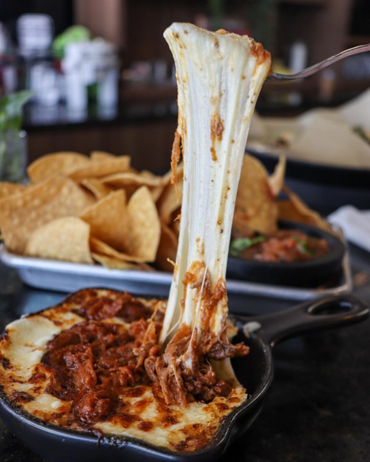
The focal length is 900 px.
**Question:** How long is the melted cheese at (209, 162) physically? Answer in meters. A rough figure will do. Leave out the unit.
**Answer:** 0.16

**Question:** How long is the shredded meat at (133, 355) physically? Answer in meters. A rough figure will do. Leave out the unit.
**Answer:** 0.12

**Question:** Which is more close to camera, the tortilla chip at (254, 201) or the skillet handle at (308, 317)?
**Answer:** skillet handle

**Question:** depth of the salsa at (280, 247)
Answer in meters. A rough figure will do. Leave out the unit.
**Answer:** 0.70

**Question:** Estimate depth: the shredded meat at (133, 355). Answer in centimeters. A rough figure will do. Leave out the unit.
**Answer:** 53

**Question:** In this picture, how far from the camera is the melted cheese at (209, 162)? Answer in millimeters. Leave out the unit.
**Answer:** 491

